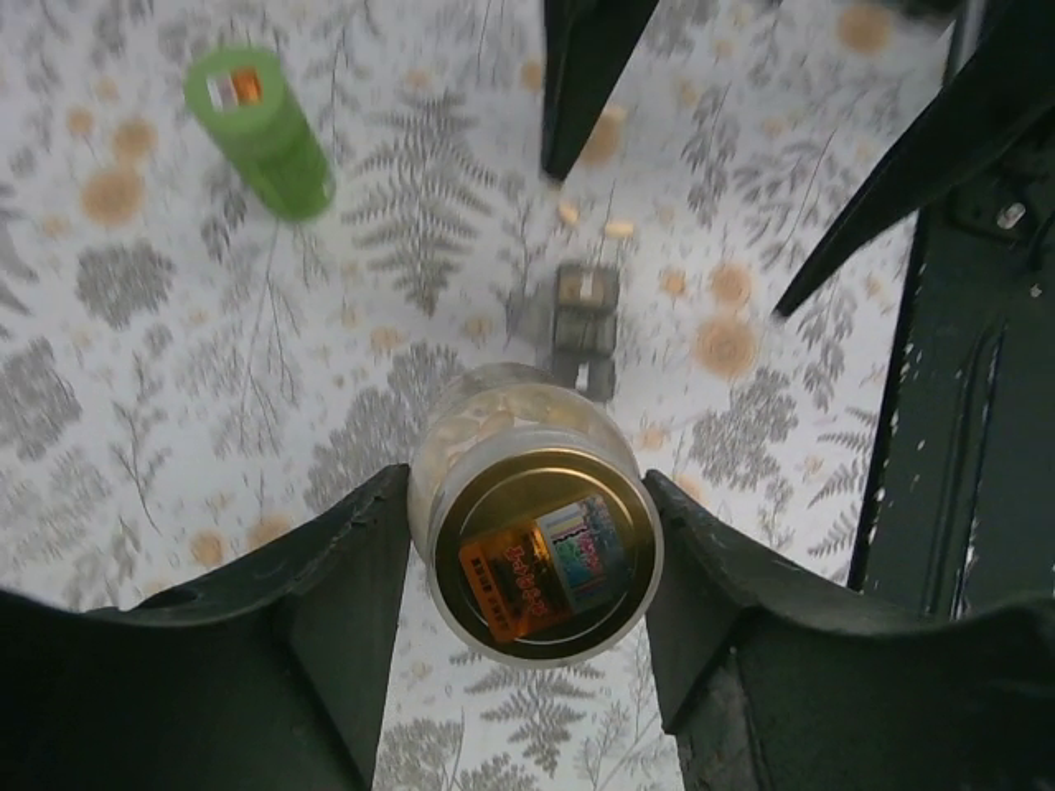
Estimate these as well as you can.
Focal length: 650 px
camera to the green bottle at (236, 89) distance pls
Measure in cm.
~31.7 centimetres.
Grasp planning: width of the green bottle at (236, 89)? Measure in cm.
~4.6 centimetres.
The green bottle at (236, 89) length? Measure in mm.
~107 millimetres.
